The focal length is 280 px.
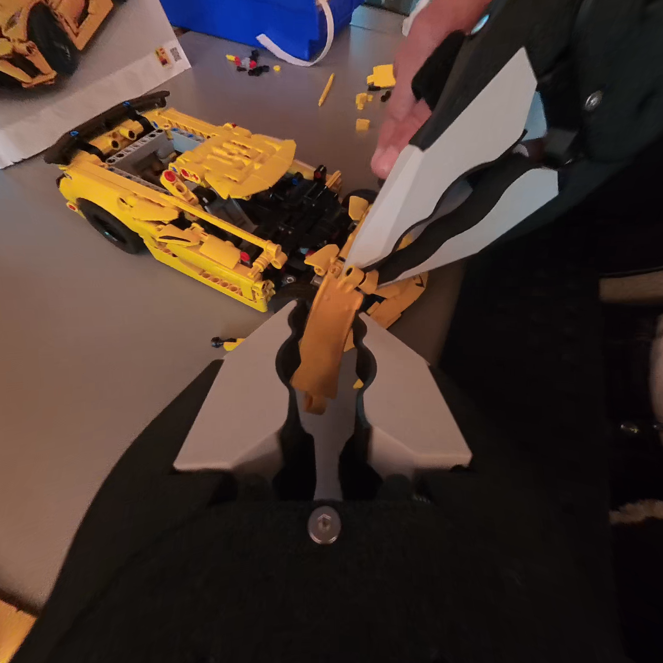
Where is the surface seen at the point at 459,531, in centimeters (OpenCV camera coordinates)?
(2.3, 3.5, 4.9)

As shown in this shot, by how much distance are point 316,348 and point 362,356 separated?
0.105 feet

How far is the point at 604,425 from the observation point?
0.534 feet

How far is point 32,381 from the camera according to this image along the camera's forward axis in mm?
173

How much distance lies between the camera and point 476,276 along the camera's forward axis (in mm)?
218

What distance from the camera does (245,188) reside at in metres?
0.16

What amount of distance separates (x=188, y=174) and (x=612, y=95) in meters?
0.20

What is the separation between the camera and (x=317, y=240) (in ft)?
0.59

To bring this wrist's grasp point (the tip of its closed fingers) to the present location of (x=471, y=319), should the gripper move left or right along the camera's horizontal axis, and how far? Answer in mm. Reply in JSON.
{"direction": "right", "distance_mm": 99}

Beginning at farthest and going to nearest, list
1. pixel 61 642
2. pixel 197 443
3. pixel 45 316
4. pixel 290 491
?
pixel 45 316 → pixel 290 491 → pixel 197 443 → pixel 61 642

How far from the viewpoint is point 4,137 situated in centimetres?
25.2

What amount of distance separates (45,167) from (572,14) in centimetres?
39.8

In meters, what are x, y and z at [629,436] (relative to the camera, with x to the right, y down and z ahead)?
(0.218, 0.077, 0.204)

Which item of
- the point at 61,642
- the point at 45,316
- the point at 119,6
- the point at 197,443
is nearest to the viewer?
the point at 61,642

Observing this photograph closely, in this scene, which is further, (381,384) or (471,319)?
(471,319)

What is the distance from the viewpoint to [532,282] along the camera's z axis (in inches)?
8.28

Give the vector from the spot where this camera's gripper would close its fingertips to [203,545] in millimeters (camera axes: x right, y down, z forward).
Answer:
(-22, 51, -106)

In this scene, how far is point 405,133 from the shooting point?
132 mm

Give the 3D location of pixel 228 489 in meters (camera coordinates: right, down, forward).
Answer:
(-0.022, 0.034, 0.060)

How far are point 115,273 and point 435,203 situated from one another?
232mm

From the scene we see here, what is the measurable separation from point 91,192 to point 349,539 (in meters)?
0.25

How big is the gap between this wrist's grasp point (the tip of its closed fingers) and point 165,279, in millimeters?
145

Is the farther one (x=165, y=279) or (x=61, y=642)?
(x=165, y=279)

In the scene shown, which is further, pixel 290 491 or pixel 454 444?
pixel 290 491

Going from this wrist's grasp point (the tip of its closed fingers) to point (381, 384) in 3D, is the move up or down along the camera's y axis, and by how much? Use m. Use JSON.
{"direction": "down", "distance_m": 0.031}

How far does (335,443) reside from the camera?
0.549 feet

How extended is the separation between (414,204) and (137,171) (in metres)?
0.23
